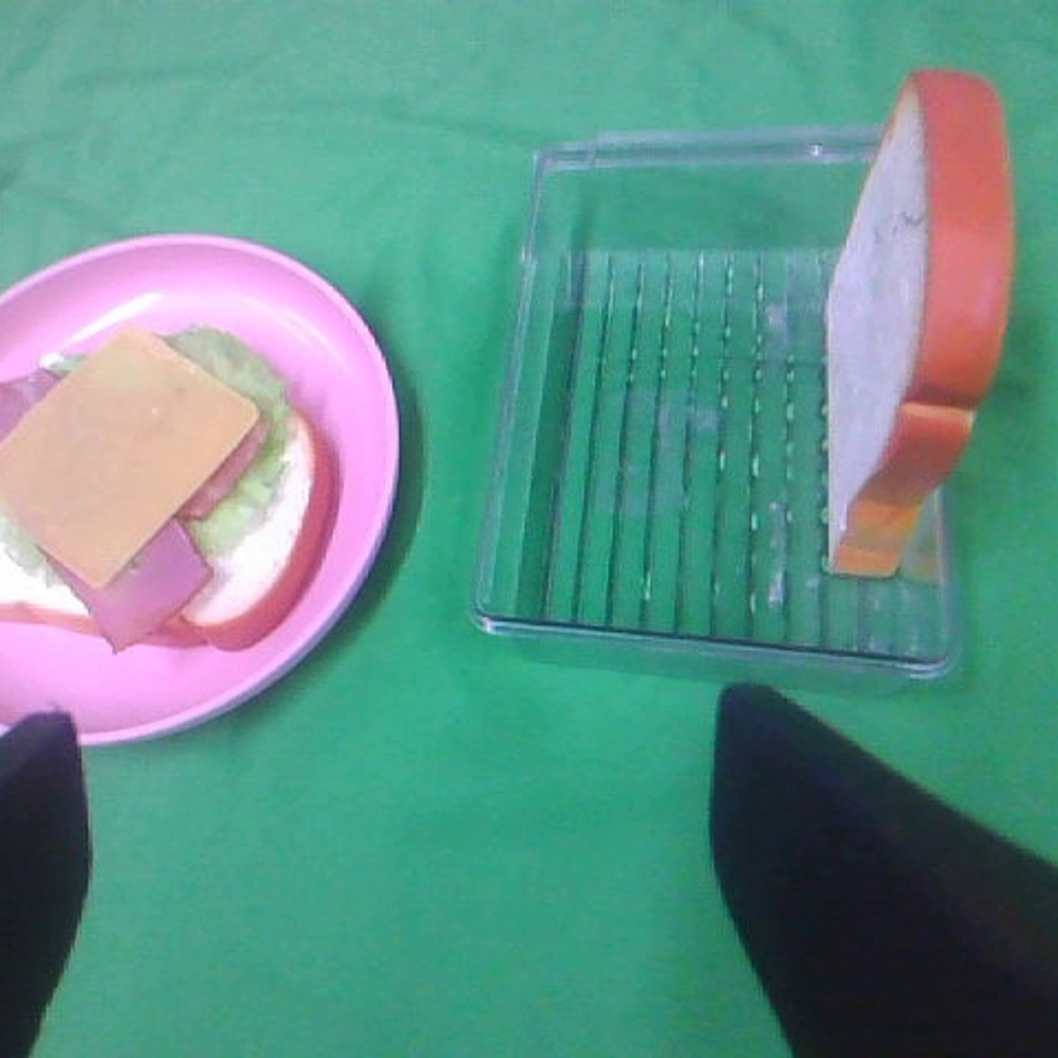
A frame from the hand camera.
1. With one ping from a sonar on the camera, would it pick up the echo off the yellow square cheese slice at (100,463) before the one off the bread slice at (918,298)?
No.
2. If the photo is rotated 180 degrees, on which side of the yellow square cheese slice at (100,463) does the bread slice at (918,298) appear, left or right?
Left.
3. From the camera's view, which of right or left makes the statement 'the yellow square cheese slice at (100,463) lies to the ___ of the bread slice at (918,298)' untrue?
Right.
4. Cropping slivers off the image's upper edge, which object is lost sooner, the yellow square cheese slice at (100,463) or the bread slice at (918,298)?
The bread slice.
